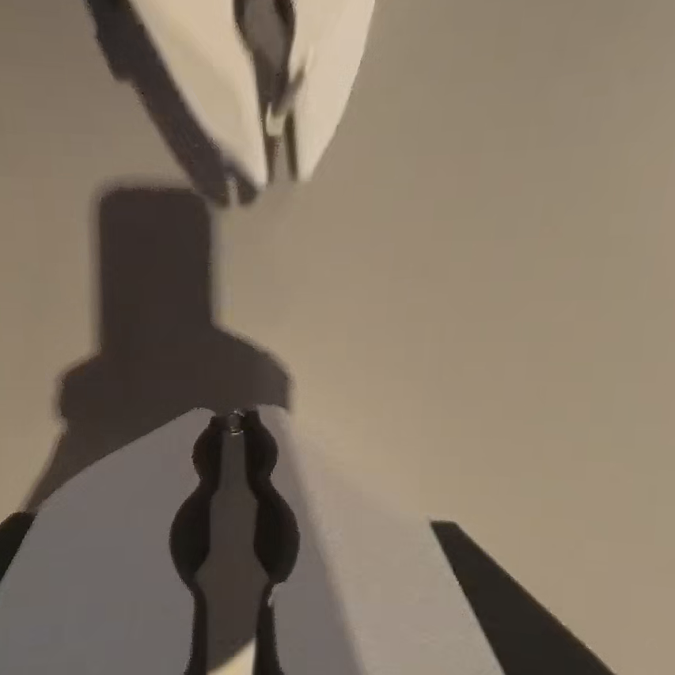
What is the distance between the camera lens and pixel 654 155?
13.24 inches

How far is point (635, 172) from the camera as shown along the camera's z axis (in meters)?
0.333

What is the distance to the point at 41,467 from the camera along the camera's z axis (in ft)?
0.825

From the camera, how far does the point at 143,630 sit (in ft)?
0.224

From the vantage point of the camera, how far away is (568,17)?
33.6 cm

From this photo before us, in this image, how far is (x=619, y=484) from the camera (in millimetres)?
310
